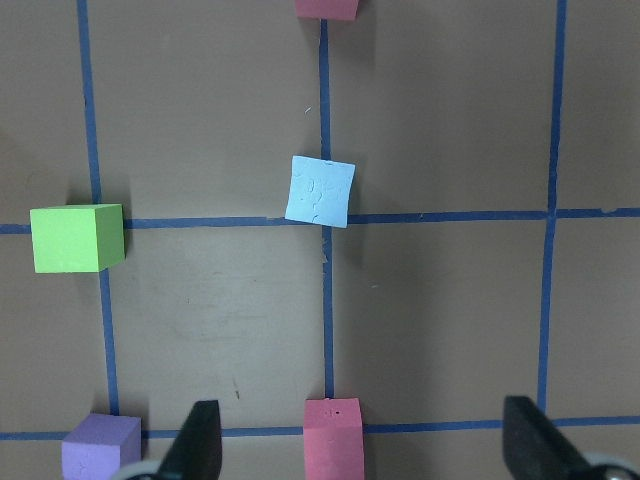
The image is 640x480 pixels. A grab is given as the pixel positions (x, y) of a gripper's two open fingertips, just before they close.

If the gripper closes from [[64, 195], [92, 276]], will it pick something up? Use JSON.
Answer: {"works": true}

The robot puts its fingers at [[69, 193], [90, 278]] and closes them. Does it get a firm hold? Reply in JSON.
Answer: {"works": true}

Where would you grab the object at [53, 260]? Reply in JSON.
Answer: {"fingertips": [[80, 194], [80, 279]]}

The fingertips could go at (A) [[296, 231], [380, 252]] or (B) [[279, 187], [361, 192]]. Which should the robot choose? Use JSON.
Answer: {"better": "B", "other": "slips"}

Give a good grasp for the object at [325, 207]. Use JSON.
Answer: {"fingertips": [[281, 186], [357, 196]]}

